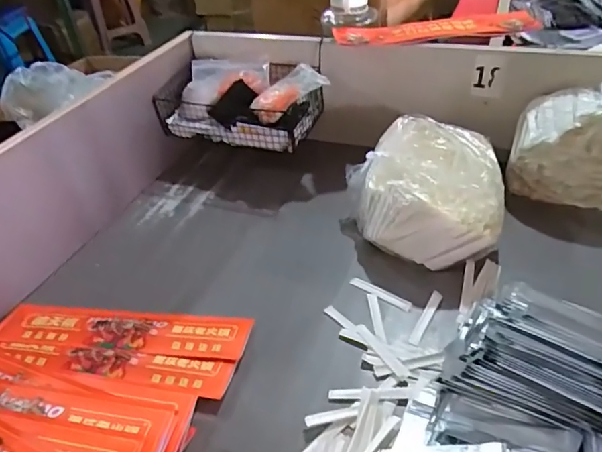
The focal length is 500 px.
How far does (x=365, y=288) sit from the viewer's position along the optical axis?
0.67m

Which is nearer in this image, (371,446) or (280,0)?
(371,446)

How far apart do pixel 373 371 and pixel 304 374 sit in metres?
0.08

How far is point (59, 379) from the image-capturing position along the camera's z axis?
538 millimetres

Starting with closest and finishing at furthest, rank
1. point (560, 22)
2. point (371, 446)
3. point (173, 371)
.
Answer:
point (371, 446)
point (173, 371)
point (560, 22)

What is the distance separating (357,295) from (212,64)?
19.97 inches

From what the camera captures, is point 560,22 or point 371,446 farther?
point 560,22

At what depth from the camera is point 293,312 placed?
649 mm

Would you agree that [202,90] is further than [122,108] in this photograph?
Yes

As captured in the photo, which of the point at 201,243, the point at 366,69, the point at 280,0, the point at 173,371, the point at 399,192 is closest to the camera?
the point at 173,371

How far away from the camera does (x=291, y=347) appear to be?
1.996 feet

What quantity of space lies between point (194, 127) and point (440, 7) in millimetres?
767

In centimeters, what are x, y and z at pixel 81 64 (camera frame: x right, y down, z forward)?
(-48.0, -35.3, 109.1)

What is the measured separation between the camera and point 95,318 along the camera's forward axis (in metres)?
0.66

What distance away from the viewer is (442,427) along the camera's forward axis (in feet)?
1.57

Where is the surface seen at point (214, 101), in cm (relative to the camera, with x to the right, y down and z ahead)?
(-15.4, -22.2, 88.9)

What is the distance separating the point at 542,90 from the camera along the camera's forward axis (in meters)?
0.80

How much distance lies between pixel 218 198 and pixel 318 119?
0.24m

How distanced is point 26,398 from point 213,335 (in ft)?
0.68

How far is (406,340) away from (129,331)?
13.74 inches

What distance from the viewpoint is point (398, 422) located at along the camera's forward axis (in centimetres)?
51.3

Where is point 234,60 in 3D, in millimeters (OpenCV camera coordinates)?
(-125, -314, 947)

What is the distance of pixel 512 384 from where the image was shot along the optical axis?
1.502 ft
